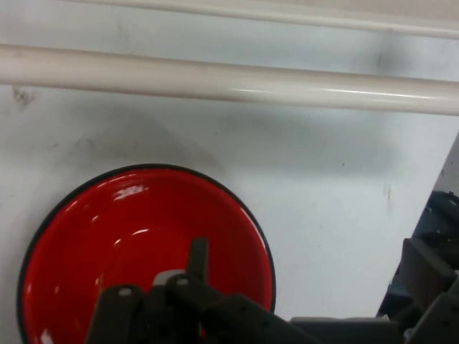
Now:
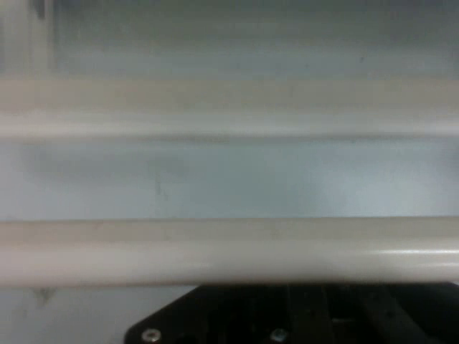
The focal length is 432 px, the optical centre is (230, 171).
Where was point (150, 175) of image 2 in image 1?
[112, 13]
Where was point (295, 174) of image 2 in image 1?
[233, 25]
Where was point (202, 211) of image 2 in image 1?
[155, 48]
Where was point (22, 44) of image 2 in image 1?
out of view
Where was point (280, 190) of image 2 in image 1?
[220, 37]
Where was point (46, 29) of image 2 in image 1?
out of view
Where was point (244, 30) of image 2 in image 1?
out of view
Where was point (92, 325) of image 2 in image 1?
[64, 126]
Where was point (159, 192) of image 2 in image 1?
[119, 28]
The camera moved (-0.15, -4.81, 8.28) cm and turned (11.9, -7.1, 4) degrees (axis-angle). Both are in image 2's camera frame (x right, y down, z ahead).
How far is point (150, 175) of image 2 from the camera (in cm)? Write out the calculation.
Match in image 1: (112, 13)
Lens distortion: small
Without the rotation = (112, 13) rotated by (-11.9, 7.1, -4) degrees = (165, 118)
Disparity in y = 118 - 175 = -57 px
Pixels from centre = 118 - 171 = -53 px
Depth = (focal length · move down - pixels from centre · move ahead) / disparity = (432 · (-4.81) - (-53) · 8.28) / (-57) = (-2077.92 - (-438.84)) / (-57) = -1639.08 / (-57) = 28.8 cm
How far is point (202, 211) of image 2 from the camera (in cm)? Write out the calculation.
Match in image 1: (155, 48)
Lens distortion: small
Without the rotation = (155, 48) rotated by (-11.9, 7.1, -4) degrees = (206, 145)
Disparity in y = 145 - 211 = -66 px
Pixels from centre = 145 - 171 = -26 px
Depth = (focal length · move down - pixels from centre · move ahead) / disparity = (432 · (-4.81) - (-26) · 8.28) / (-66) = (-2077.92 - (-215.28)) / (-66) = -1862.64 / (-66) = 28.2 cm
